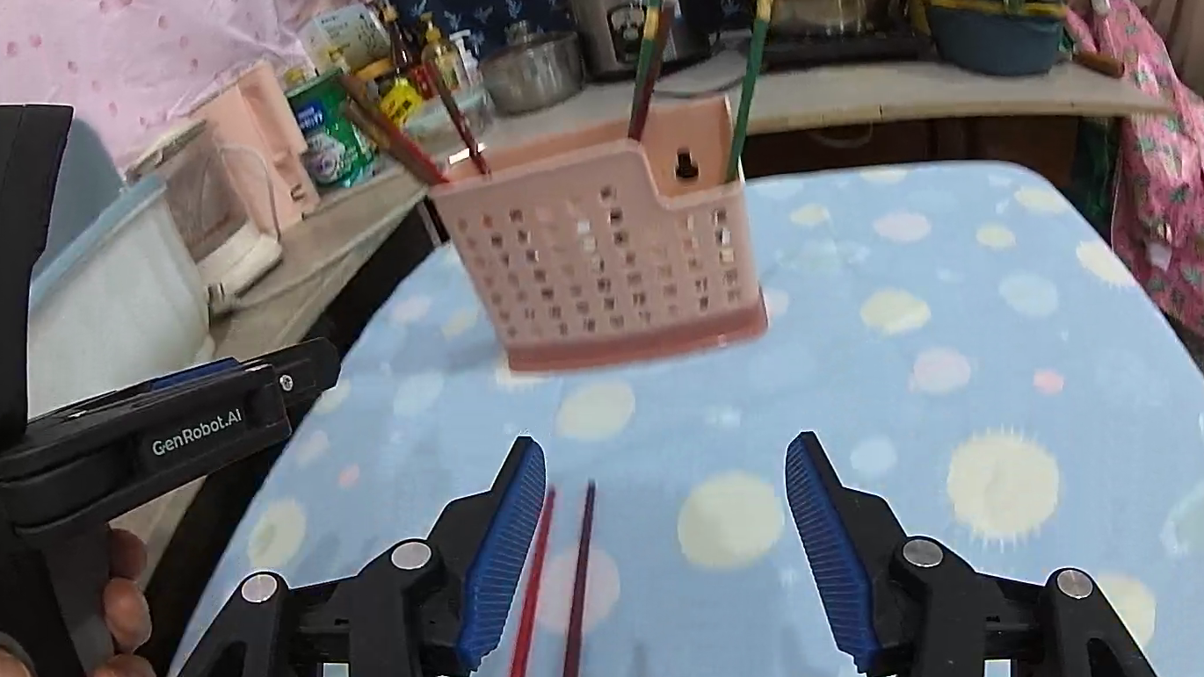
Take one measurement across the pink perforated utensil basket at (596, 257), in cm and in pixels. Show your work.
Actual span ~ 15.5 cm
Opposite edges: (575, 131), (624, 362)
Span in the image = sqrt((624 - 575)**2 + (362 - 131)**2) = 236 px
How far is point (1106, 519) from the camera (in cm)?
18.2
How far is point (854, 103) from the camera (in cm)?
59.7
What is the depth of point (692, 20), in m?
0.854
